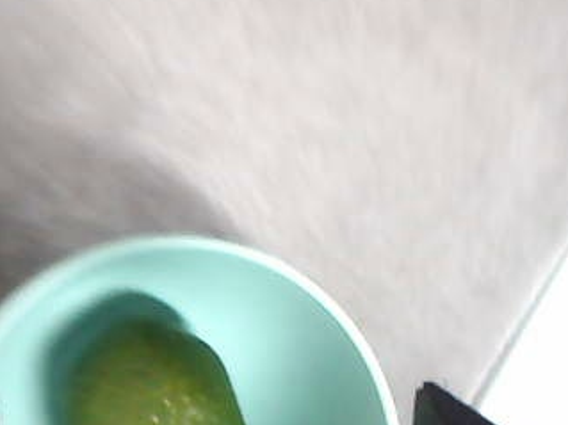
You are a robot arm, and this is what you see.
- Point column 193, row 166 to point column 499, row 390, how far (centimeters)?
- I'd say 13.4 cm.
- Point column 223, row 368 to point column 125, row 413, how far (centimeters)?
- I'd say 3.3 cm.
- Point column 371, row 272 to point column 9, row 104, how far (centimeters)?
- I'd say 13.1 cm.
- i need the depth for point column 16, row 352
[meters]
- Roughly 0.218 m.
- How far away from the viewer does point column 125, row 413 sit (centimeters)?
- It's about 20.4 cm away.
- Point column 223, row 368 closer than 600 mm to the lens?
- yes
